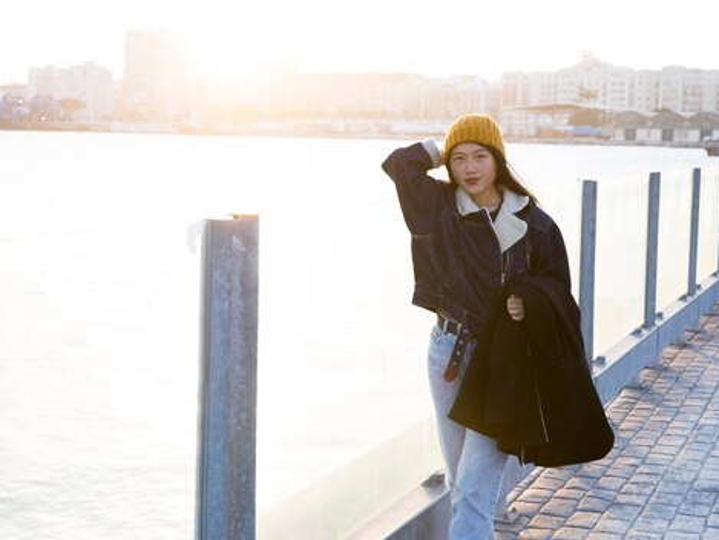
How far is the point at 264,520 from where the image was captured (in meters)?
3.52

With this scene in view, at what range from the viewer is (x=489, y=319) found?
365 cm

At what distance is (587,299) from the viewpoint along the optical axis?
637 cm

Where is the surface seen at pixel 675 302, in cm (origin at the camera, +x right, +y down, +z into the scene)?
(212, 22, 945)

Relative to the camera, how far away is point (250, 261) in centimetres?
313

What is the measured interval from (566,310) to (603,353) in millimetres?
3450

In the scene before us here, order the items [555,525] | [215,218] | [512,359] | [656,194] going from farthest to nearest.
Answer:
[656,194]
[555,525]
[512,359]
[215,218]

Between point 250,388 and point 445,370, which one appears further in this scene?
point 445,370

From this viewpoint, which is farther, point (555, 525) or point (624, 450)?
point (624, 450)

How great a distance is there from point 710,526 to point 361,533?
1.81m

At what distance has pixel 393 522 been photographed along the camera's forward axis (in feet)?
13.8

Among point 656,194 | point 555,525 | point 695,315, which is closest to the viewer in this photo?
point 555,525

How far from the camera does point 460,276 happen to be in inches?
146

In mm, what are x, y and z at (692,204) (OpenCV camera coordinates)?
(2340, -458, 9908)

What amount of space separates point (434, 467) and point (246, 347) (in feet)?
5.87

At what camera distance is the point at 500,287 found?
3.65 metres

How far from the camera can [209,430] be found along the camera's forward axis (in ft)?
10.1

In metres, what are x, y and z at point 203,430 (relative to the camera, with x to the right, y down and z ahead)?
(-0.35, 0.35, 3.10)

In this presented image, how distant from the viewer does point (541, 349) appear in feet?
11.8

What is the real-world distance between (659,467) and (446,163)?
297 cm

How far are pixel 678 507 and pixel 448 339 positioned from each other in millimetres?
2223

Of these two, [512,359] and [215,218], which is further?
[512,359]

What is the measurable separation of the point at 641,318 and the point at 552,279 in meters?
4.60
